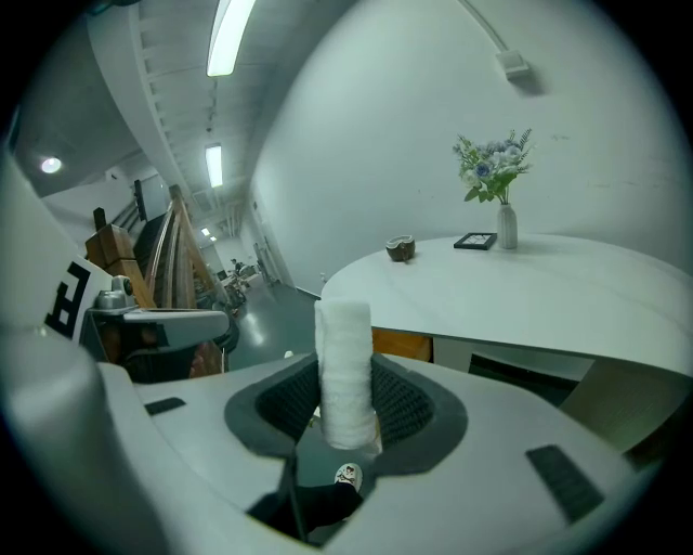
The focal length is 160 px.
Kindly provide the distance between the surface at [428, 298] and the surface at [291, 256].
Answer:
7.3 ft.
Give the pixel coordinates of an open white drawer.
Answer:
Can't see any open white drawer.
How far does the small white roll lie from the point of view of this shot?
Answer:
0.3 ft.
